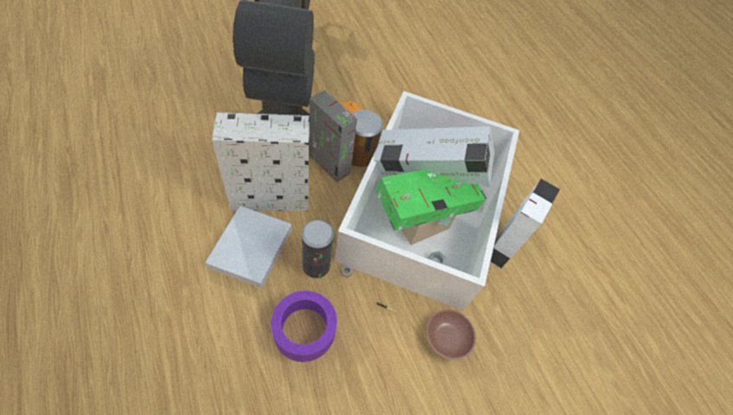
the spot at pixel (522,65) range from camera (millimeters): 1239
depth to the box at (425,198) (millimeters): 783
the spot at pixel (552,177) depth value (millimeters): 1026
